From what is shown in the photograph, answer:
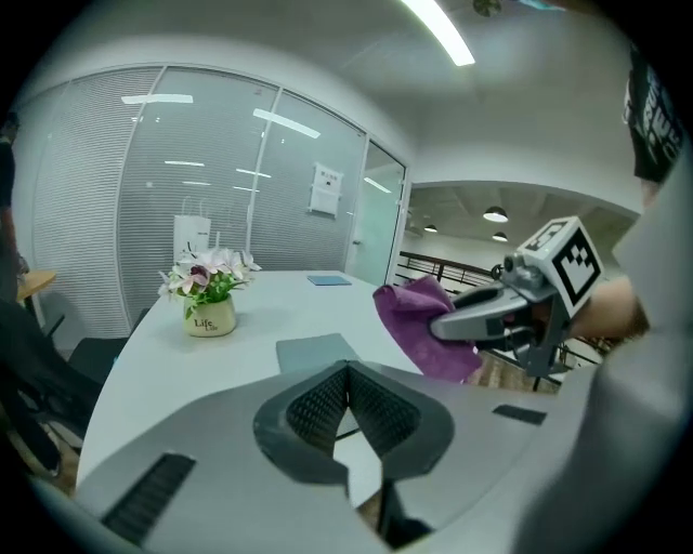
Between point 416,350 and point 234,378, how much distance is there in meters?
0.278

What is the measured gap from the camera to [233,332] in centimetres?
32.7

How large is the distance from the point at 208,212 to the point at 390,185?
7.765ft

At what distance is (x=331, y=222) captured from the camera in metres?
1.717

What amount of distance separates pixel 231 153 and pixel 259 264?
99.1 centimetres

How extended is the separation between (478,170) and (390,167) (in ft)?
4.130

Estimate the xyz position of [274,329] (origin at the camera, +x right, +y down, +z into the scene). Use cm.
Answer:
(-17.7, 12.6, 37.7)

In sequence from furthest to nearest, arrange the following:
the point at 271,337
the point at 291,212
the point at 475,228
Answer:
the point at 475,228
the point at 291,212
the point at 271,337

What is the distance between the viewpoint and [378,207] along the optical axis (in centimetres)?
225.8

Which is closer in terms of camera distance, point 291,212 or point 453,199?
point 291,212

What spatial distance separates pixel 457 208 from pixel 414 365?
4.624 m

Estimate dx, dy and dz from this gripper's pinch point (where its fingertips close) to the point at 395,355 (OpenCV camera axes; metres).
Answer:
(0.104, 0.120, 0.230)

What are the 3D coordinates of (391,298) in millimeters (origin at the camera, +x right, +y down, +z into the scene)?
(49, 21, 172)

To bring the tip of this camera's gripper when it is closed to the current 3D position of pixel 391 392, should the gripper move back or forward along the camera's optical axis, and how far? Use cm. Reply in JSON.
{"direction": "back", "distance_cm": 4.5}

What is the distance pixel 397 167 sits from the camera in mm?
2278

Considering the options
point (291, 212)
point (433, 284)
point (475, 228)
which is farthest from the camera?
point (475, 228)

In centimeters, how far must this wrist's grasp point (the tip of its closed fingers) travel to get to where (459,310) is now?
12.0

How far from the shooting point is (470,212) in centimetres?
327.4

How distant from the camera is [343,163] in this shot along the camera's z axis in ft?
5.292

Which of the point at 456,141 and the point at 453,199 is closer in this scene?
the point at 456,141

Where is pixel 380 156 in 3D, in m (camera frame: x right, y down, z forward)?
(0.506, -1.799, 2.049)

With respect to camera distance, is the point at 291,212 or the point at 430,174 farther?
the point at 430,174

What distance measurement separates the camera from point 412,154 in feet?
7.295

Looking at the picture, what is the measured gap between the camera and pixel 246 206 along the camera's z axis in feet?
3.859

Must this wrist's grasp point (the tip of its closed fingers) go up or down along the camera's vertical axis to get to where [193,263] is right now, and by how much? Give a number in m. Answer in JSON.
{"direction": "up", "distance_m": 0.081}

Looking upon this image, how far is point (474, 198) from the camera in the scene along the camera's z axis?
3077 mm

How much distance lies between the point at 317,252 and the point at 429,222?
12.877 ft
